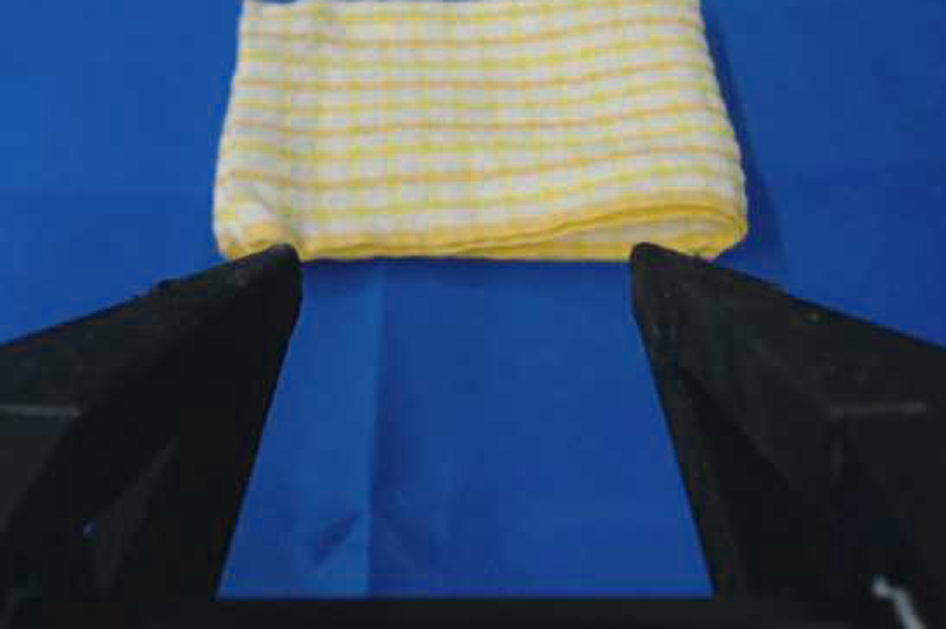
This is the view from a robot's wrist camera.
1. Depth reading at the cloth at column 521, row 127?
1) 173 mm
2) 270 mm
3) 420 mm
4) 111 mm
3
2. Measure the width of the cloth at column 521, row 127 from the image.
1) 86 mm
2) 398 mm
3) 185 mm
3
